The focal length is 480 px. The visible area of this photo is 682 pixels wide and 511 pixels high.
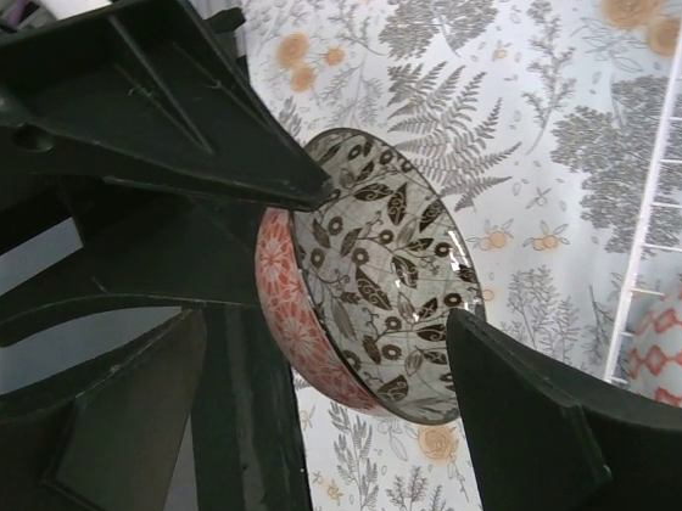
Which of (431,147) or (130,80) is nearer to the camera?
(130,80)

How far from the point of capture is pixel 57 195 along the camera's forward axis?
182 millimetres

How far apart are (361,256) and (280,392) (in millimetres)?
260

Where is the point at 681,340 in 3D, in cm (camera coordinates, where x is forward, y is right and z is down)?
(22.7, 16.0, 4.0)

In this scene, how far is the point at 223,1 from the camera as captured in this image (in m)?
0.566

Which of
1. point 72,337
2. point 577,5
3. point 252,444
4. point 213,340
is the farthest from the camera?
point 72,337

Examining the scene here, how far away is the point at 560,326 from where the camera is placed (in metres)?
0.333

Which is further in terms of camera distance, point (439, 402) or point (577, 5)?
point (577, 5)

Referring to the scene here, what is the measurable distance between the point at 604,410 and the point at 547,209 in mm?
307

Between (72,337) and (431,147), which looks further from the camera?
(72,337)

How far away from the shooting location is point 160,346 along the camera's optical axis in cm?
10.9

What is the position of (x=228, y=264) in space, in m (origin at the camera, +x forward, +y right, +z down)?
(0.206, -0.049, 0.004)

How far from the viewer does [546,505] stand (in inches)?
3.19

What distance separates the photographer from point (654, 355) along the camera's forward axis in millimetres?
235

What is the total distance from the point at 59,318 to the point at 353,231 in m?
0.125

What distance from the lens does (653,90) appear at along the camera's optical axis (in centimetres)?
33.7

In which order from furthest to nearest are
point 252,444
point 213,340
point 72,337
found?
point 72,337, point 213,340, point 252,444

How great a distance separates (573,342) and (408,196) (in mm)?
200

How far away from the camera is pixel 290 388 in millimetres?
419

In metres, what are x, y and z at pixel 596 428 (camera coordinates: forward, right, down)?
(0.066, 0.035, 0.024)

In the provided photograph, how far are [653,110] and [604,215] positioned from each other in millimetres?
81

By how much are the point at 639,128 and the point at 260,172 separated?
1.021ft

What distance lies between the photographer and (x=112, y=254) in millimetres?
196
